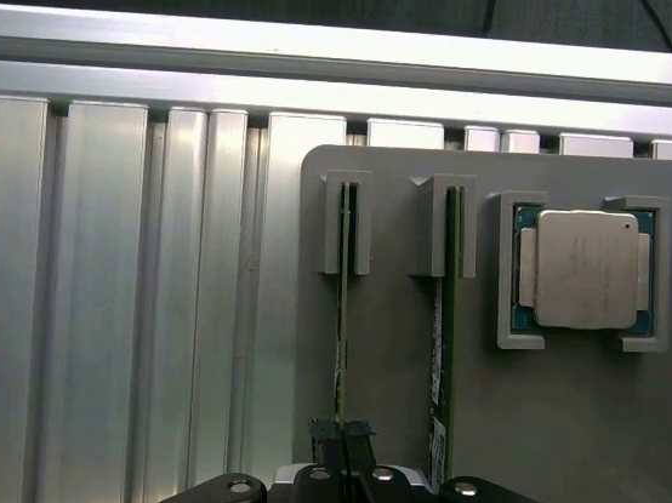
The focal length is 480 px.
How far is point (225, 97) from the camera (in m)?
0.19
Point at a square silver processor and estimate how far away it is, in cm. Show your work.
Pixel: (586, 261)
Edges: (585, 329), (588, 211)
Apparent size = √((588 - 585)² + (329 - 211)²) = 118 px
True size ≈ 4.3 cm
Distance = focal length × true size / apparent size = 480 × 4.3 / 118 = 17.5 cm
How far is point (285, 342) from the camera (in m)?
0.19
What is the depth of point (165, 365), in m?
0.19
